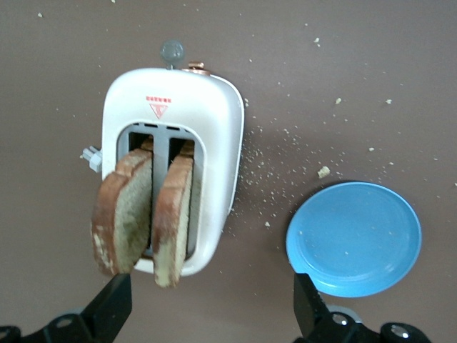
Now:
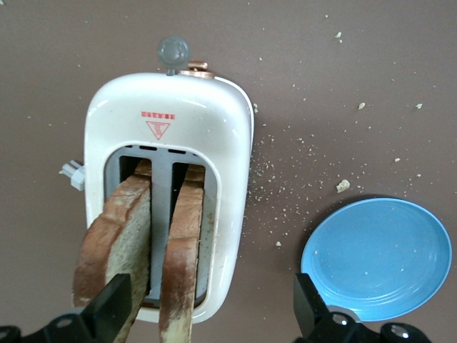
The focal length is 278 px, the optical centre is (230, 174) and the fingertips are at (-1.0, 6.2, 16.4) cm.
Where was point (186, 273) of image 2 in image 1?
[172, 209]
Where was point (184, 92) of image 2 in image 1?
[178, 82]
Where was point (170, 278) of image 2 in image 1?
[161, 212]
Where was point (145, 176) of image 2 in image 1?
[149, 150]
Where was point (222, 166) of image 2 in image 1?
[207, 140]
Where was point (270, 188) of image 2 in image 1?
[259, 173]
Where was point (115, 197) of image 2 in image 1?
[124, 160]
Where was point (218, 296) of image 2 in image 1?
[205, 253]
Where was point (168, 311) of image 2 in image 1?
[158, 237]
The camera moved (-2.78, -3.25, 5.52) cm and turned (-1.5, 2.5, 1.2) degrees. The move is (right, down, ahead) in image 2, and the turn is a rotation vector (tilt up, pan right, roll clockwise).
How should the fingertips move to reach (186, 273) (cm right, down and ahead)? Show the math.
Match in image 1: (172, 209)
Lens distortion: small
Without the rotation = (172, 209) rotated by (1.5, -2.5, -1.2) degrees = (160, 203)
Shift in y = 203 - 273 = -70 px
Pixels from centre = 203 - 174 = 29 px
Depth = (focal length × move down - pixels from centre × move ahead) / shift = (278 × (-3.25) - 29 × 5.52) / (-70) = (-903.5 - 160.08) / (-70) = -1063.58 / (-70) = 15.2 cm
Right of the camera = (x - centre x) × depth / focal length = (186 - 230) × 15.2 / 278 = -2.4 cm
Down from the camera = (y - centre y) × depth / focal length = (273 - 174) × 15.2 / 278 = 5.4 cm
From the fingertips = (right, down, depth) - fingertips = (-2.4, 5.4, 15.2) - (-1.0, 6.2, 16.4) = (-1.4, -0.8, -1.2) cm
Between the fingers? yes
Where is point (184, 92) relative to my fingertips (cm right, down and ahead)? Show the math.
Match in image 1: (178, 82)
Lens distortion: small
Without the rotation = (178, 82) rotated by (1.5, -2.5, -1.2) degrees = (163, 74)
Shift in x = 163 - 184 = -21 px
Pixels from centre = 163 - 230 = -67 px
Depth = (focal length × move right - pixels from centre × move ahead) / shift = (278 × (-2.78) - (-67) × 5.52) / (-21) = (-772.84 - (-369.84)) / (-21) = -403 / (-21) = 19.2 cm
Right of the camera = (x - centre x) × depth / focal length = (184 - 230) × 19.2 / 278 = -3.2 cm
Down from the camera = (y - centre y) × depth / focal length = (92 - 174) × 19.2 / 278 = -5.7 cm
From the fingertips = (right, down, depth) - fingertips = (-3.2, -5.7, 19.2) - (-1.0, 6.2, 16.4) = (-2.2, -11.9, 2.8) cm
Between the fingers? no
